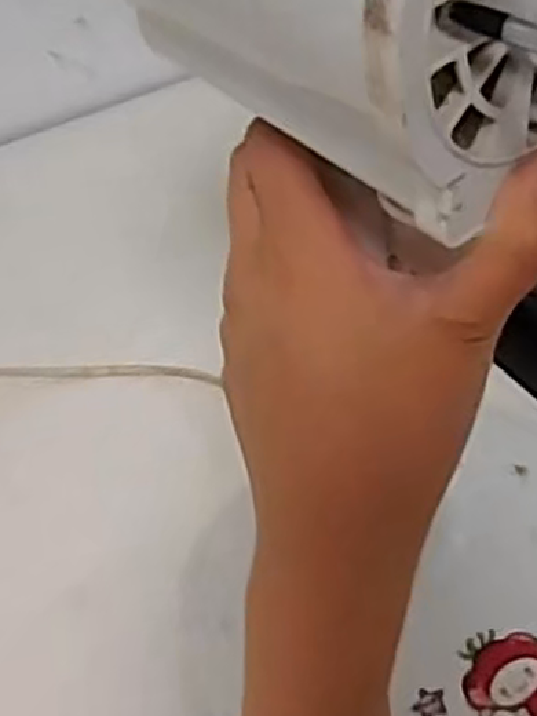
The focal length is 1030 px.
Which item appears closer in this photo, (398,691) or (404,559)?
(404,559)

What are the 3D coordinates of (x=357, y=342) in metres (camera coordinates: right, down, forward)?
(0.022, -0.004, 0.254)

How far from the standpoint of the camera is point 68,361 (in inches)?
23.09

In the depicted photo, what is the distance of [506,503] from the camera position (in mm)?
427

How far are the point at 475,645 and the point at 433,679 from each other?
2.1 cm

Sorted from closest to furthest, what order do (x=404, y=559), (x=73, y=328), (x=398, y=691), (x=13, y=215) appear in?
(x=404, y=559) → (x=398, y=691) → (x=73, y=328) → (x=13, y=215)

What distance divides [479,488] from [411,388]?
0.644 ft

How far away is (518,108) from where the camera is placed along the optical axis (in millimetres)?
222

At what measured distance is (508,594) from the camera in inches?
15.57

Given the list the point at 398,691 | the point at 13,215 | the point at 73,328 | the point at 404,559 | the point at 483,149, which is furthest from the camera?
the point at 13,215

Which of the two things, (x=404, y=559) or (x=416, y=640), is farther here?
(x=416, y=640)

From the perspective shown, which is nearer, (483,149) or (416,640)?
(483,149)

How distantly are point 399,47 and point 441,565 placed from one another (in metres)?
0.270

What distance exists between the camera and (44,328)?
24.69 inches

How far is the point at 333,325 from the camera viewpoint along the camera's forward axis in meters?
0.255

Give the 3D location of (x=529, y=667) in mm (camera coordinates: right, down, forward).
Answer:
(94, 110, 374)

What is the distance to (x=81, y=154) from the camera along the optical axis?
2.408 ft

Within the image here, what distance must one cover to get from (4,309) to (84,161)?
0.137m

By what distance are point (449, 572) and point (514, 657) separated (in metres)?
0.042

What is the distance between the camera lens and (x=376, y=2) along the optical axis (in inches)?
6.99

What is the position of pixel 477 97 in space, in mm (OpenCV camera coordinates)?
(43, -54, 206)

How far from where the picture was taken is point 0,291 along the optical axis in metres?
0.666

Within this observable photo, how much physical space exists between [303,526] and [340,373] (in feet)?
0.125
